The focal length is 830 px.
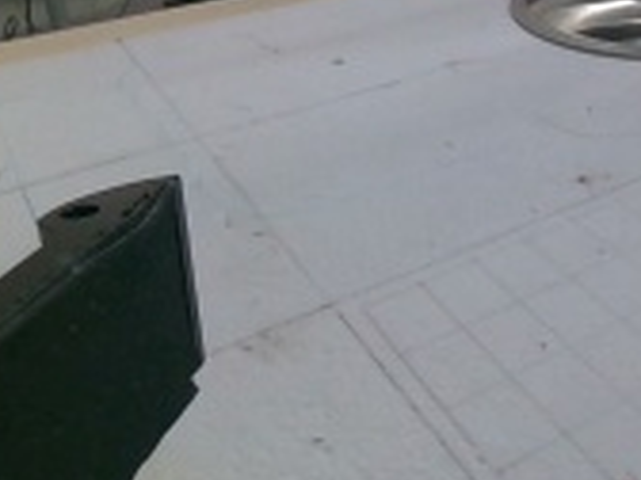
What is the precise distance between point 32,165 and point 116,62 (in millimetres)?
100

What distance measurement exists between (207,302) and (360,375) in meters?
0.056

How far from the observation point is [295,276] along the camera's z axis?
262 mm

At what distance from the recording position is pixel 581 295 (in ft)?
0.779

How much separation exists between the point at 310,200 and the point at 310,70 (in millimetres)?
117

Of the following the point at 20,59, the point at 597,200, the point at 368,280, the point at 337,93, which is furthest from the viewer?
the point at 20,59

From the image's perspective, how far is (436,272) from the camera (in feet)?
0.834

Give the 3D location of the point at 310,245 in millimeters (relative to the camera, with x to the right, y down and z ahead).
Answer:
(-2, 2, 275)

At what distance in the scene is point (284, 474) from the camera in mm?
199

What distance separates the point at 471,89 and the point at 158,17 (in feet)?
0.661

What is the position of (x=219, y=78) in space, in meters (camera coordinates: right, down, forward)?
(-0.045, -0.075, 0.395)

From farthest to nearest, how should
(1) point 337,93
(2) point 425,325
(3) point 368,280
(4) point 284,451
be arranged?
1. (1) point 337,93
2. (3) point 368,280
3. (2) point 425,325
4. (4) point 284,451

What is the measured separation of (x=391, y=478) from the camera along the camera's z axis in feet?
0.633

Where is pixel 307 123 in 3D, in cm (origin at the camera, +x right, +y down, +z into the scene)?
(-0.4, -4.8, 34.7)

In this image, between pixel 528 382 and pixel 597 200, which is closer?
pixel 528 382

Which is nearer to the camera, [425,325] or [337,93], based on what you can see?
[425,325]

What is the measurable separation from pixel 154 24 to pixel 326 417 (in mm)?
317

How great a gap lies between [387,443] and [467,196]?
0.374 feet

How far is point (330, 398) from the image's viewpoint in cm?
21.7

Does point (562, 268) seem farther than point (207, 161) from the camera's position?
No

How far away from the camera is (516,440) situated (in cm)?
19.7

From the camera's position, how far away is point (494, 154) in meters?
0.311

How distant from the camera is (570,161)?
0.982 feet
